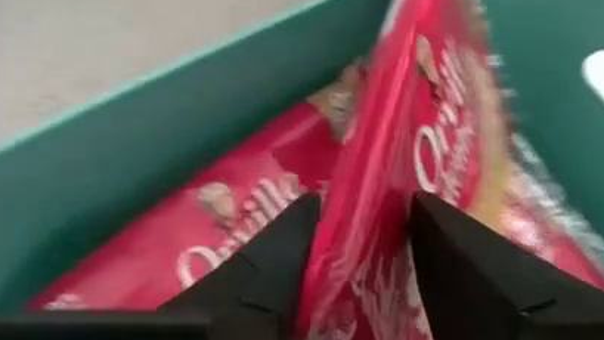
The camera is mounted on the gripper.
Query: Looking at this wrist-camera photo, should the end effector go up or down to be pointed right at the red popcorn bag at column 418, row 120?
Result: up
Query: What's the along-axis gap between the gripper tips and the red popcorn bag at column 418, row 120? (Unit: m) Round it.
Result: 0.01 metres
Query: Sideways adjustment for the red popcorn bag at column 418, row 120? (Unit: m) Round it.
Result: 0.01 metres to the right
